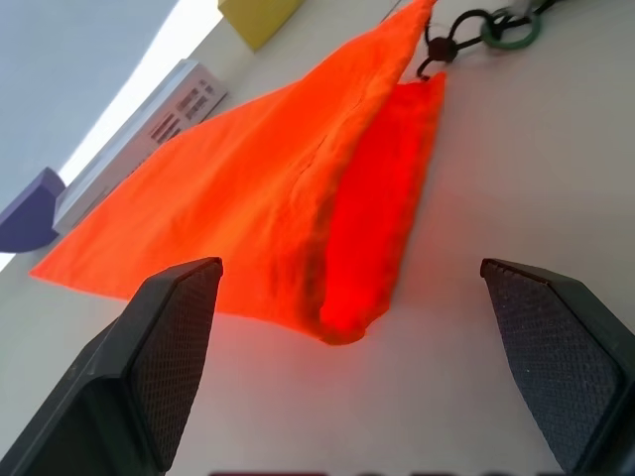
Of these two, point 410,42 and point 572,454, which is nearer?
point 572,454

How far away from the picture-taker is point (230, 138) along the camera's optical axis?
20.9 cm

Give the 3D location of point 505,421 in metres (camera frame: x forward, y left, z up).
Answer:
(0.091, -0.044, -0.042)

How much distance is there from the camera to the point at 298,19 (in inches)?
14.09

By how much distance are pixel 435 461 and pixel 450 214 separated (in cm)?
7.5

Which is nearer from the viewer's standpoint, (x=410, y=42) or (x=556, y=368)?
(x=556, y=368)

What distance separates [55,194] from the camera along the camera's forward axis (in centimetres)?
44.2

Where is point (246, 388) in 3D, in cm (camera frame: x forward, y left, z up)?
(14.8, 2.7, -5.5)

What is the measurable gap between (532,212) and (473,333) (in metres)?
0.041

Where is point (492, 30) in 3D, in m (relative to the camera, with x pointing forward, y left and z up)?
(0.166, -0.075, 0.091)

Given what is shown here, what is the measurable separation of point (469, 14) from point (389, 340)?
0.498 feet

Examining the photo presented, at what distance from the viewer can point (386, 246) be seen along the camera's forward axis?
5.39 inches

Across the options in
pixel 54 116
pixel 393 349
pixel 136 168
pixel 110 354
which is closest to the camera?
pixel 110 354

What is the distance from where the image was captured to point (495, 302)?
0.103 meters

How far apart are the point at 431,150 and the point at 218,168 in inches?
3.69

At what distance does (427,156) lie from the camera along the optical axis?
15.3 centimetres

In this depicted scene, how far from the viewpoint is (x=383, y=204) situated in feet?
0.479

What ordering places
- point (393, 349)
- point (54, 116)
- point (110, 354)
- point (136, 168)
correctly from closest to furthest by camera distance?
1. point (110, 354)
2. point (393, 349)
3. point (136, 168)
4. point (54, 116)

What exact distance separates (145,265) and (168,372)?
11.6 cm

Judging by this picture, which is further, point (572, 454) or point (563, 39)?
point (563, 39)

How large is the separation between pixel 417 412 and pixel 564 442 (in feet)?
0.131

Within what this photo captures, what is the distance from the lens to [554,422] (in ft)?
0.240

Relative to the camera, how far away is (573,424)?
0.068 m
